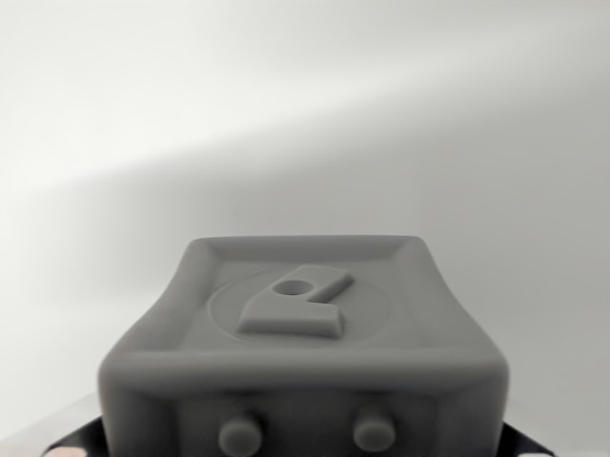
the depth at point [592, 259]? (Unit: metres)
0.147 m
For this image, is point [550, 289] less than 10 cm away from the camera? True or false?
false
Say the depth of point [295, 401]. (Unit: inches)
2.9 in
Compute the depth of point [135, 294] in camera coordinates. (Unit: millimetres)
150 mm
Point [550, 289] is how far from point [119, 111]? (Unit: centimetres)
13.8 cm
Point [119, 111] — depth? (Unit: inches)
5.3 in
